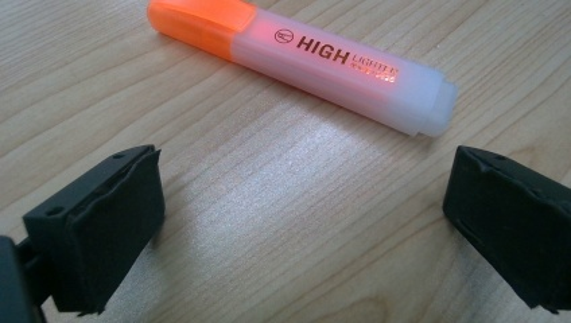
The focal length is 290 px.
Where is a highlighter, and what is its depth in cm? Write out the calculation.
Location: (303, 59)
Opposite edges: (290, 84), (311, 27)
Apparent span = sqrt((311 - 290)^2 + (84 - 27)^2) = 61 px
Physical span ≈ 2.2 cm
Distance from the camera = focal length * physical span / apparent span = 290 * 2.2 / 61 = 10.5 cm
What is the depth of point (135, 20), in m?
0.13
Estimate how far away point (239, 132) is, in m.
0.11
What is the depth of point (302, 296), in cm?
8.6
